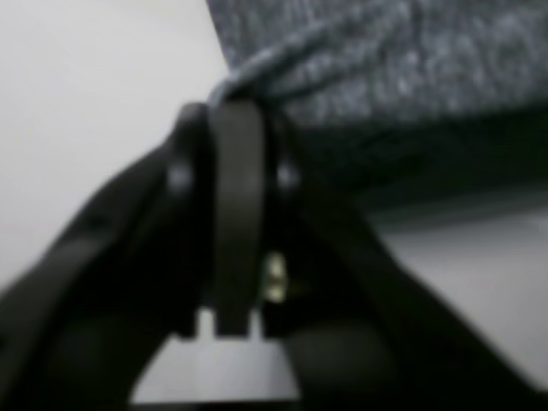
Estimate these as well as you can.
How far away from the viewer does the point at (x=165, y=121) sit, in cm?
19.7 centimeters

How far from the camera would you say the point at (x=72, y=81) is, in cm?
20.2 centimeters

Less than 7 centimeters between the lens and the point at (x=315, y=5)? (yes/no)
No

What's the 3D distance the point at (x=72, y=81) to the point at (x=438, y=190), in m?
0.135 meters

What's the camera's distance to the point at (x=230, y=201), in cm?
9.2 centimeters

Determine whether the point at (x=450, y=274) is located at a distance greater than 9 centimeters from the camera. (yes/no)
Yes

